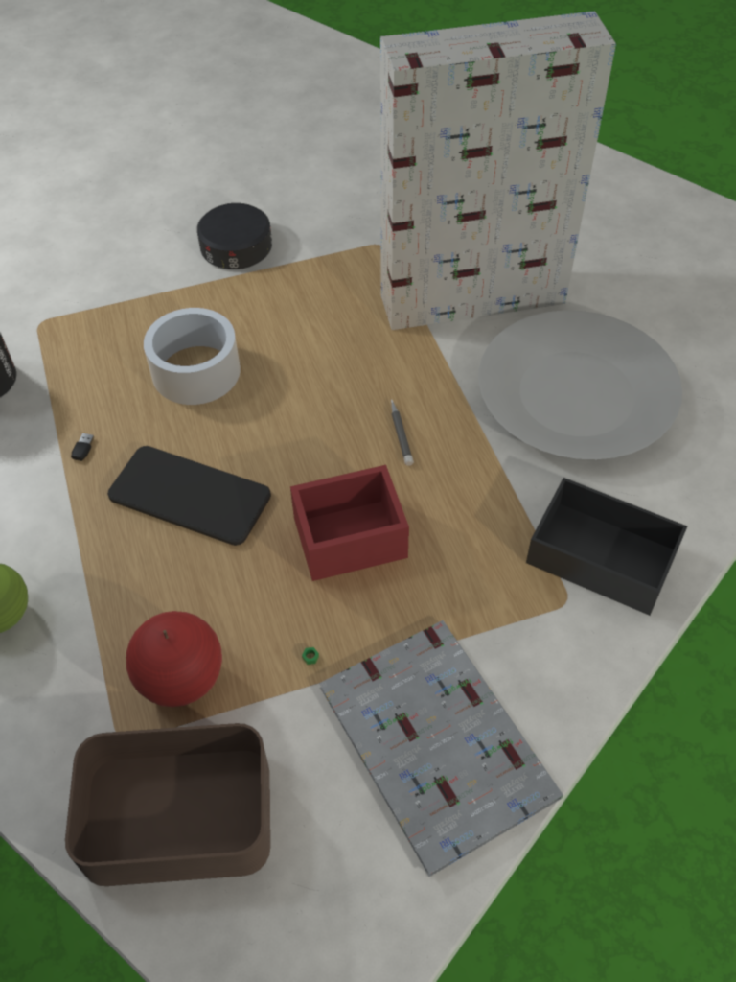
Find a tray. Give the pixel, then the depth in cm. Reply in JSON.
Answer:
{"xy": [606, 545], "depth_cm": 93.2}

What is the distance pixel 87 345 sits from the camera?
1099mm

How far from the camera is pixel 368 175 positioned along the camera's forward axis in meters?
1.27

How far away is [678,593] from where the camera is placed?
0.91 metres

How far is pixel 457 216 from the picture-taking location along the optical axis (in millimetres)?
999

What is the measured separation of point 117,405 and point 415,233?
13.88 inches

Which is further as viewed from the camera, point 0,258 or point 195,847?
point 0,258

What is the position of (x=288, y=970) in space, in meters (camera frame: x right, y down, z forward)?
(-0.057, 0.343, 0.723)

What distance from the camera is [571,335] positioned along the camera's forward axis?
1.08m

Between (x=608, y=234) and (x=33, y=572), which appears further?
(x=608, y=234)

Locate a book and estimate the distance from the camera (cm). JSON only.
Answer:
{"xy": [439, 746], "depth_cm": 81.2}

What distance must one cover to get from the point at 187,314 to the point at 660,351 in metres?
0.50

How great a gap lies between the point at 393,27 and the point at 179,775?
2.67 metres

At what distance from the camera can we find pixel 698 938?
1455 millimetres

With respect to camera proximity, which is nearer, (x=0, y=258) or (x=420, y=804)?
(x=420, y=804)

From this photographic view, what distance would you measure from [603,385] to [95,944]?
107.8 cm

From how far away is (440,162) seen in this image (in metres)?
0.94

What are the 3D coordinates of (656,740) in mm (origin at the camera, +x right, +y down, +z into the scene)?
(468, 404, 1633)

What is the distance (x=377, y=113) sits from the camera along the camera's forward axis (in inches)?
53.25
